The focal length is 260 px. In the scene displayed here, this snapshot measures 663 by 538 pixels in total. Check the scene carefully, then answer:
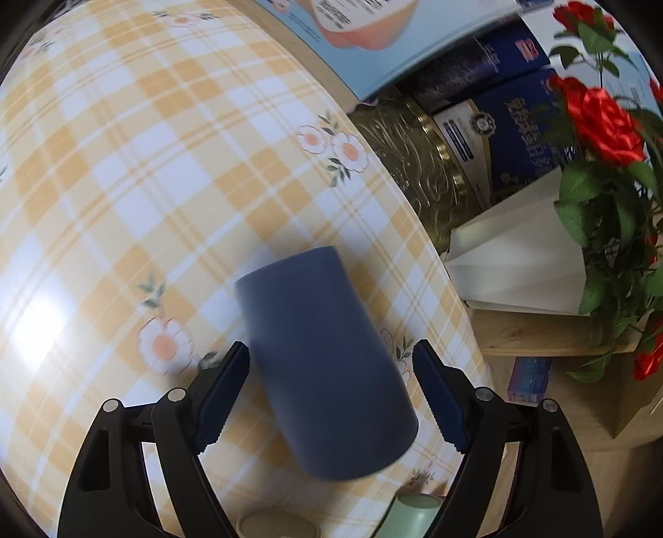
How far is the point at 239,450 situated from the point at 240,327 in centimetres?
7.9

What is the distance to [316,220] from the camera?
0.567 ft

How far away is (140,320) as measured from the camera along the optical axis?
10.3cm

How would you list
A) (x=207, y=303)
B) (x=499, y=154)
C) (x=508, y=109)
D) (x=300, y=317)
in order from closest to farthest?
(x=300, y=317), (x=207, y=303), (x=508, y=109), (x=499, y=154)

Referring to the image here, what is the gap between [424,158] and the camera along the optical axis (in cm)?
32.3

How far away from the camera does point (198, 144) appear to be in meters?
0.127

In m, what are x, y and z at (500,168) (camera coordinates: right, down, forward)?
(0.310, -0.193, 0.358)

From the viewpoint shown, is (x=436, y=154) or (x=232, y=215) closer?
(x=232, y=215)

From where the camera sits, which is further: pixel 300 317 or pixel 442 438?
pixel 442 438

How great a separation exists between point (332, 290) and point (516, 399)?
0.715 meters

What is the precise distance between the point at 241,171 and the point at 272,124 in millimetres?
49

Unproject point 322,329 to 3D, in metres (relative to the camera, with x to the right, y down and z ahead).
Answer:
(-0.003, 0.021, 0.094)

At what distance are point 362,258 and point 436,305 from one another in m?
0.113

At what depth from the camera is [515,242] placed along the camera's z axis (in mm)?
216

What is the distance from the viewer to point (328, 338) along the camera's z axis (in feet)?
0.305

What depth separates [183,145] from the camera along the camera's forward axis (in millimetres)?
121

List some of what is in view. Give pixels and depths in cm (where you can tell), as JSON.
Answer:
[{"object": "dark blue cup", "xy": [327, 364], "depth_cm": 8.9}, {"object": "roses", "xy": [601, 120]}]

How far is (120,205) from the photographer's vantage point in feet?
0.325
